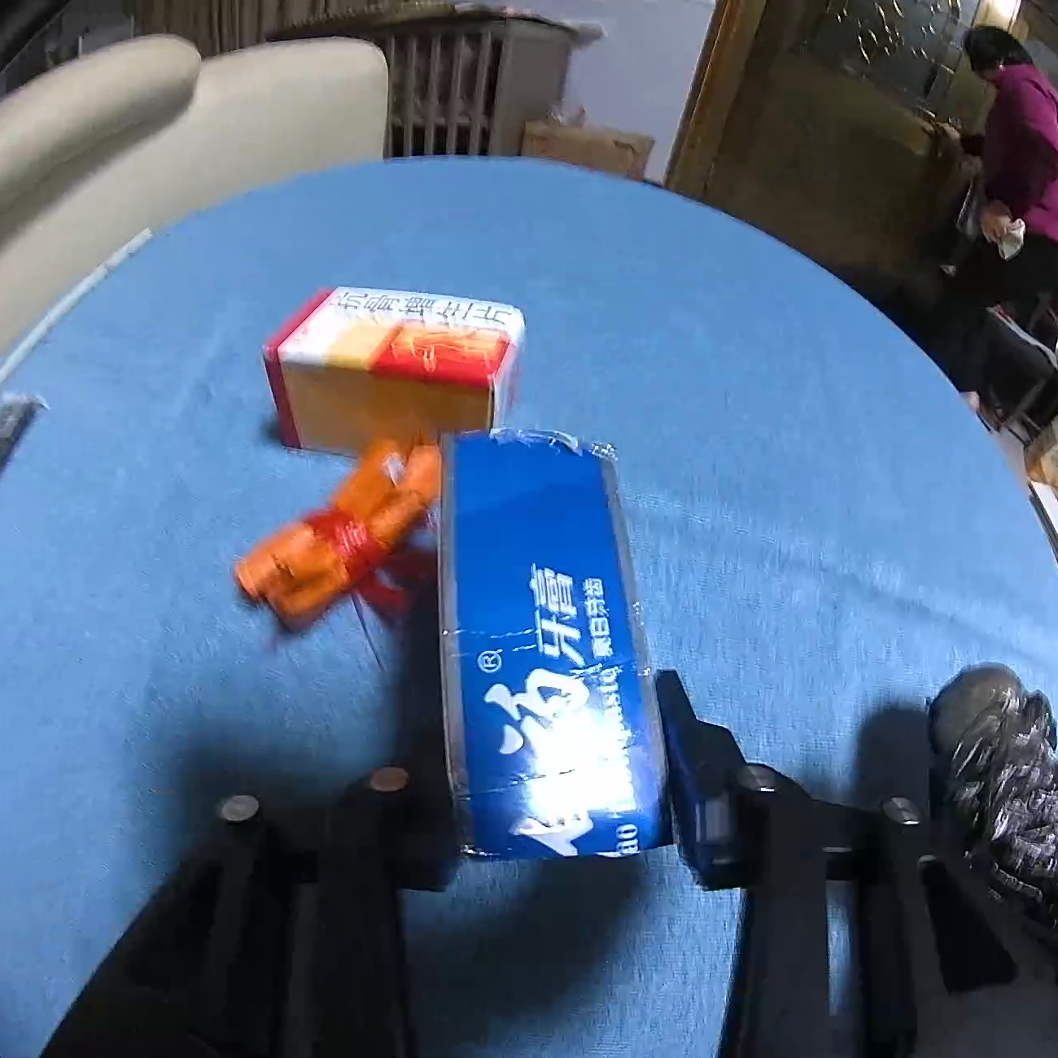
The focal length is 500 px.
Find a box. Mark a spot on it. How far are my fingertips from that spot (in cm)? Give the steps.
Where the fingertips would meet: at (562, 688), depth ≈ 13.1 cm
Box: at (549, 699), depth ≈ 8.6 cm
Forward = object depth − fingertip depth = 8.6 − 13.1 = -4.5 cm
Right of the fingertips ≈ -0.2 cm
Down from the fingertips ≈ -1.0 cm
Total distance = √(forward² + right² + down²) = √((-4.5)² + (-0.2)² + (-1.0)²) = 4.6 cm
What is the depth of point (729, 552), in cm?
17.8
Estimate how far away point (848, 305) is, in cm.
33.6
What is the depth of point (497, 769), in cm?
7.8
